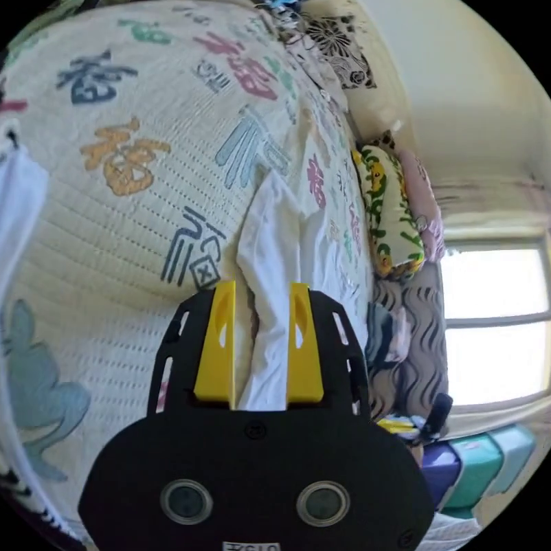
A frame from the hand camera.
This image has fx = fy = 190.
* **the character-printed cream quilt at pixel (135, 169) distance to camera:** 13cm
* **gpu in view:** No
